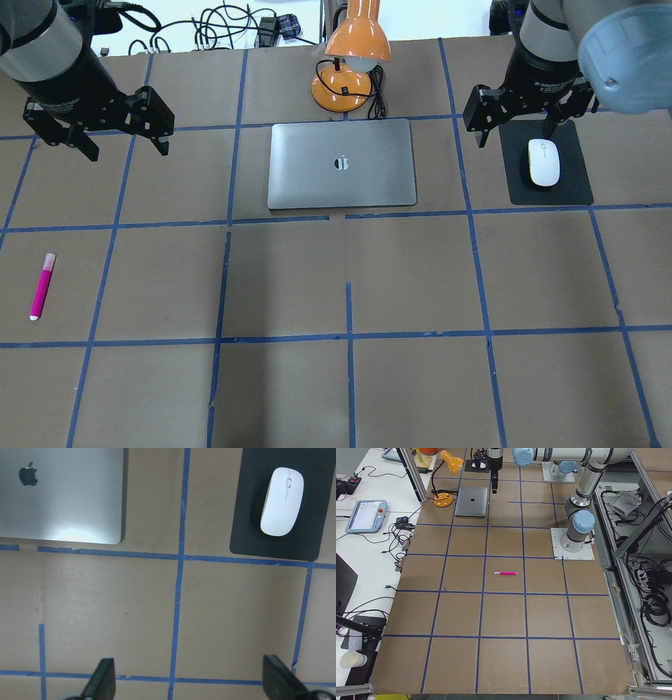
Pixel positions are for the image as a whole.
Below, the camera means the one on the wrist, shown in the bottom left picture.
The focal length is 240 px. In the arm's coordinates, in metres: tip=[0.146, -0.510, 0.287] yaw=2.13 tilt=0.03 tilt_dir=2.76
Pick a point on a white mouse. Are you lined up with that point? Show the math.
White mouse: at (282, 501)
Spot straight below the gripper: (172, 591)
Gap right in the picture ≈ 0.182 m
Gap up in the picture ≈ 0.150 m
Picture right, in the arm's axes = (cos(yaw), sin(yaw)) = (cos(2.13), sin(2.13)) = (-0.531, 0.848)
Picture up, in the arm's axes = (-sin(yaw), cos(yaw)) = (-0.848, -0.531)
Move = gap right · picture right + gap up · picture up = 0.182 · (-0.531, 0.848) + 0.150 · (-0.848, -0.531) = (-0.224, 0.075) m
Target = tip + move = (0.146, -0.510) + (-0.224, 0.075) = (-0.078, -0.435) m
Length of the move = √((-0.224)² + 0.075²) = 0.236 m
Lined up (within 0.02 m)? 0.236 ≥ 0.02, so no
